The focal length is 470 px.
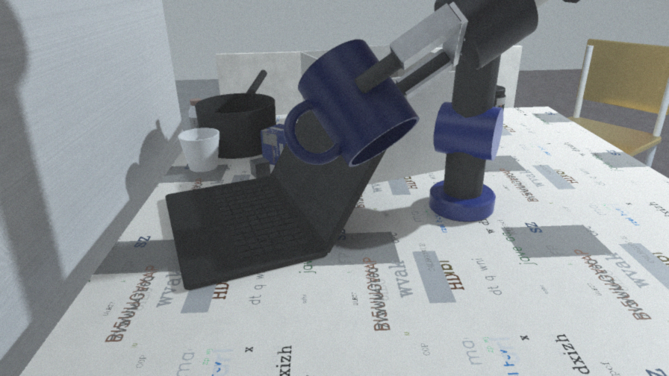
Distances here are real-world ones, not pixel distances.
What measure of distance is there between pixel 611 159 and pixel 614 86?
1.406 meters

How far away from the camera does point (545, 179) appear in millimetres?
1008

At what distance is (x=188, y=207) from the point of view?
898mm

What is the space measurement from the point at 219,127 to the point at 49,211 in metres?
0.444

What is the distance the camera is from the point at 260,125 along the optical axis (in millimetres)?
1148

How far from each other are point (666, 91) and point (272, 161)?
1912 mm

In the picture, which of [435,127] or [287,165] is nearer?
[435,127]

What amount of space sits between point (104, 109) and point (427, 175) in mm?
695

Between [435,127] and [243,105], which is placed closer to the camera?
[435,127]

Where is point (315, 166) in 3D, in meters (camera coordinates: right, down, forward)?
(-0.035, -0.039, 0.868)

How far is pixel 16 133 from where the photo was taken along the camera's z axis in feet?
2.251

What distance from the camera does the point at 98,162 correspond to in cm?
93.3

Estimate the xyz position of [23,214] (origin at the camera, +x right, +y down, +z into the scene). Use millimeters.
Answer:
(-459, 39, 695)

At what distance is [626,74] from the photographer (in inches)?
86.50

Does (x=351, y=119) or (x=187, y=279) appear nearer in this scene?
(x=351, y=119)

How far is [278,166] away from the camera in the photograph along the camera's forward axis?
1.005 metres

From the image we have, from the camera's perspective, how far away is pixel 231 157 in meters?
1.153

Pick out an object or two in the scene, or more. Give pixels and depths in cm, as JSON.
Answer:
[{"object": "laptop", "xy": [267, 214], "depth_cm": 86.4}, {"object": "block", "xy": [260, 167], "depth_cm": 103.6}, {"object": "pot", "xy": [238, 125], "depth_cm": 111.9}, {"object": "mug", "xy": [349, 107], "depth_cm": 38.1}]
